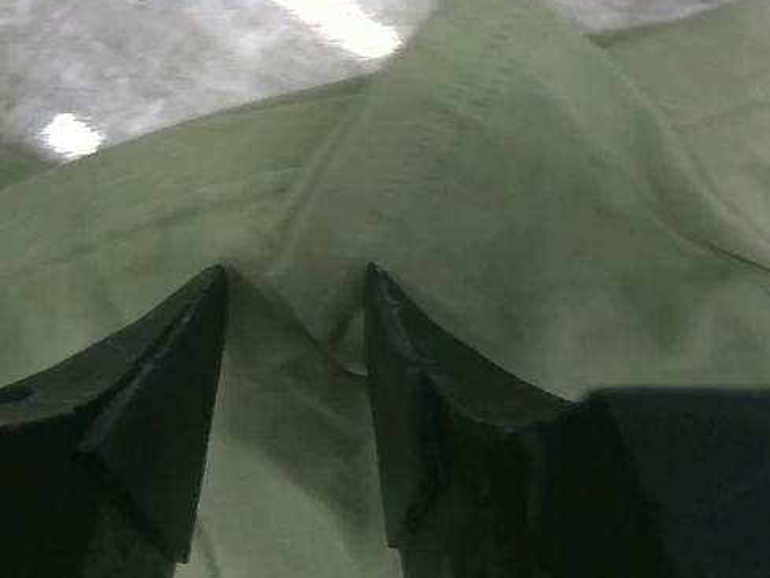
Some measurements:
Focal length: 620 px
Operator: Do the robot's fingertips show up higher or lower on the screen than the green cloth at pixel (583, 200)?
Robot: lower
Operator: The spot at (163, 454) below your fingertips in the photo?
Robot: yes
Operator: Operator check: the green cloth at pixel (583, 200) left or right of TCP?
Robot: right
